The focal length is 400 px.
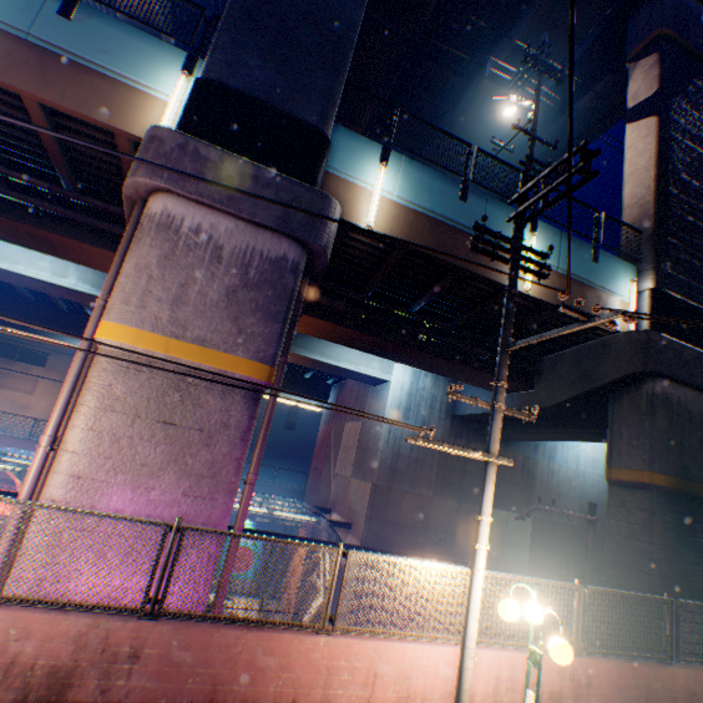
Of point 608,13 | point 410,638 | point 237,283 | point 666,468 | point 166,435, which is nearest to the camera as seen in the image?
point 410,638

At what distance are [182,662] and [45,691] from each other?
60.0 inches

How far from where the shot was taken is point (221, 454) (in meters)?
7.47

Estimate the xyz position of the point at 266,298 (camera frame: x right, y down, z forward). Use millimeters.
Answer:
(-1755, -1078, 8290)

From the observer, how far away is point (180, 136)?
8302 mm

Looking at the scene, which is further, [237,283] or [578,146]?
[237,283]

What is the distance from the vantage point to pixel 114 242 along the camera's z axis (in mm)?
11524

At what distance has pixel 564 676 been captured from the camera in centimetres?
703

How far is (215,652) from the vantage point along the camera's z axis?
5413 mm

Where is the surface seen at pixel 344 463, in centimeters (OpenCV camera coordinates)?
(-38, 632, 2233)

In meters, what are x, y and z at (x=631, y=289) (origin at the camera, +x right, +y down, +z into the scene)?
(9.24, -2.02, 13.05)

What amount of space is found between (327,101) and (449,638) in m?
11.5

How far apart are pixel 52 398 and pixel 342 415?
35.1 meters

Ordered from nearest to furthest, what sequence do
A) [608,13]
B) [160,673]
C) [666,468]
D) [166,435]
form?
1. [160,673]
2. [166,435]
3. [666,468]
4. [608,13]

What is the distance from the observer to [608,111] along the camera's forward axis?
20968 mm

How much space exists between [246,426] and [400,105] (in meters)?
25.4

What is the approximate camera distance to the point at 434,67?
74.3 ft

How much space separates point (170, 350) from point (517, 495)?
19.2 m

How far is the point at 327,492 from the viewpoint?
77.9 ft

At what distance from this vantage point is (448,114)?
25338 mm

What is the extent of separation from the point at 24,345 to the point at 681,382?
177 ft

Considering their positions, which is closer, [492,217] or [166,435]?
[166,435]

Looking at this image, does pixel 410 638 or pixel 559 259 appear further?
pixel 559 259
